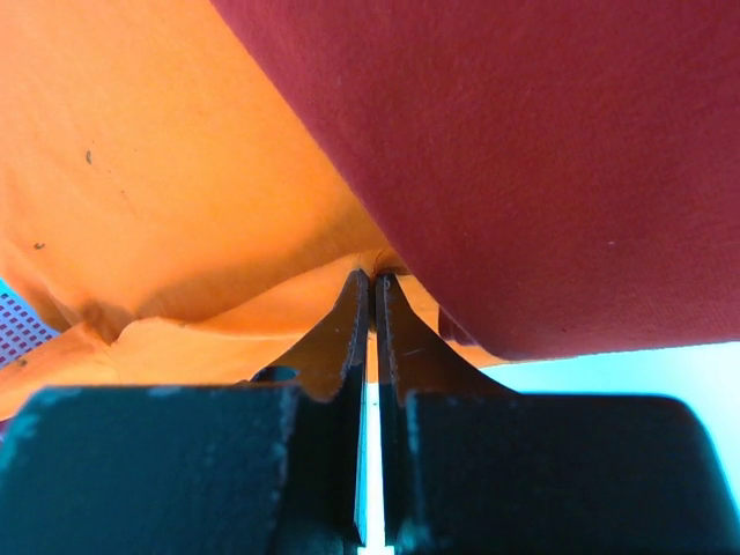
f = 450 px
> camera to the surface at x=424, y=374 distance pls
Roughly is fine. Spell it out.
Three inches.
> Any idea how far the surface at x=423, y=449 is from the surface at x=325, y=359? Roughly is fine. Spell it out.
Two inches.
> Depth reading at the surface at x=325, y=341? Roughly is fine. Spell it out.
Four inches.
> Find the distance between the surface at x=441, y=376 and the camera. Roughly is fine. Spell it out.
Three inches.
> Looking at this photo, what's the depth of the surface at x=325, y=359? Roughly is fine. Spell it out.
Four inches.
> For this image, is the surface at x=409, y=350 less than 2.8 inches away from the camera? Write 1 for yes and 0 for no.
0
